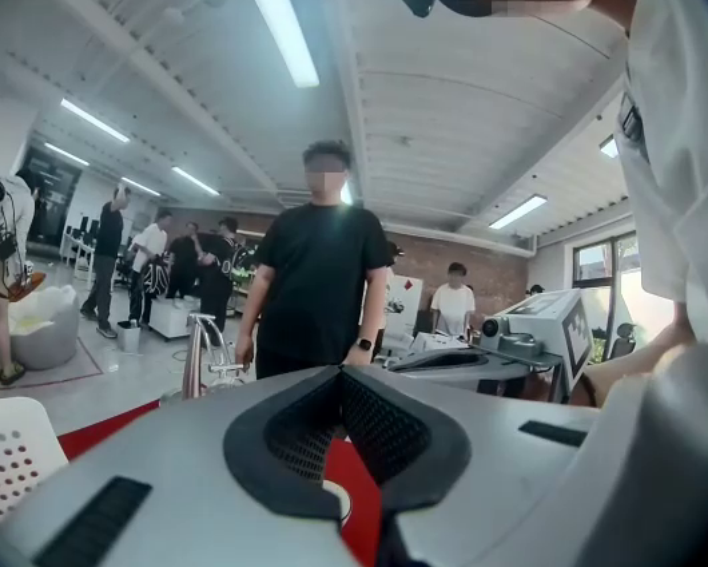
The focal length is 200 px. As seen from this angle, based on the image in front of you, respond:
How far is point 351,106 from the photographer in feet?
4.842

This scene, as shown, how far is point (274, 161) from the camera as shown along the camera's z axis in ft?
9.600

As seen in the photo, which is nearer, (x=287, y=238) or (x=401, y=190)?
(x=287, y=238)

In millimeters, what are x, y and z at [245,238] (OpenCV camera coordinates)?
(-2735, -1099, 4580)

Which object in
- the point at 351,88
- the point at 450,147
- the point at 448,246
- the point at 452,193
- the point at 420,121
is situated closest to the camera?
the point at 351,88

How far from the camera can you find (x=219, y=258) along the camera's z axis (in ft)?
7.541

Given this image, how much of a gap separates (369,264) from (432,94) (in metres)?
1.842

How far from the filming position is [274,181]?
366.9cm

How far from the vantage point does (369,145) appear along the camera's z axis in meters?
2.282

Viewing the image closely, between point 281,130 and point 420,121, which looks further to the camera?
point 281,130

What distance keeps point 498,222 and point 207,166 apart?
18.054ft

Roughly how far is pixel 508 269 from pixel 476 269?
808 mm

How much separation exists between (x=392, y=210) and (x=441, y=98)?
2801mm

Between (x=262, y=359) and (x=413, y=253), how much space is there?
405.7cm

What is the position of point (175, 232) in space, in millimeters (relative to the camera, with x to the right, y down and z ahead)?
(-5071, -1380, 4425)

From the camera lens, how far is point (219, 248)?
7.521ft

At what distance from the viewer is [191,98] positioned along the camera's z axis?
55.71 inches

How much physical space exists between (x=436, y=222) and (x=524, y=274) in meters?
2.420

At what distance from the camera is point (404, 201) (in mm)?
3748

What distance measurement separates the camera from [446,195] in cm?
319.0

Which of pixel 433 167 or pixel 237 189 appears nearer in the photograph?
pixel 433 167

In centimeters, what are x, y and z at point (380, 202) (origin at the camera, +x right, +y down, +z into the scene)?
(54.7, -164.4, 391.4)

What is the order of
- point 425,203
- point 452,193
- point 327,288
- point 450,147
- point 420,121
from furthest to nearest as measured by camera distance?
point 425,203 → point 452,193 → point 450,147 → point 420,121 → point 327,288
